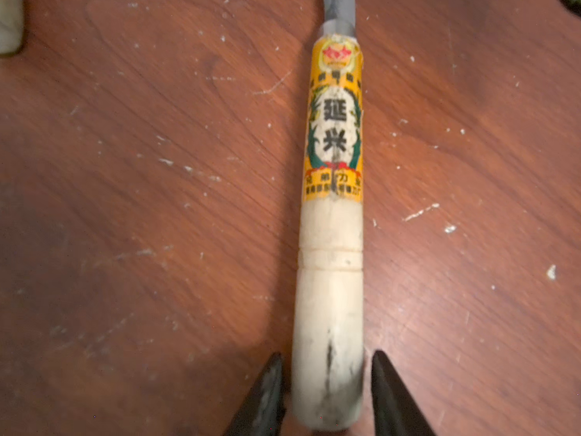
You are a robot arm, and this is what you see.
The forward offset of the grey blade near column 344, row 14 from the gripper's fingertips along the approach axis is 3in.
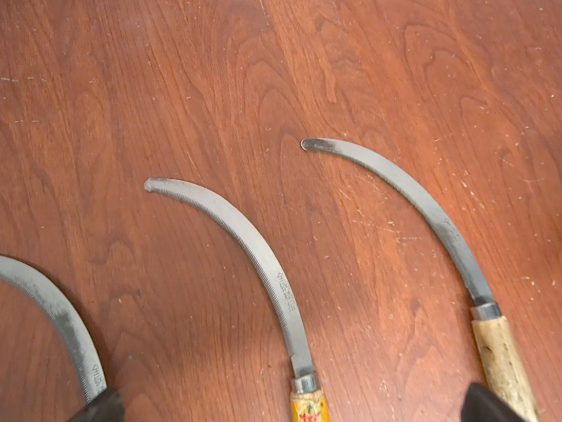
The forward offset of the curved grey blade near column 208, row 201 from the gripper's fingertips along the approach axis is 6in.
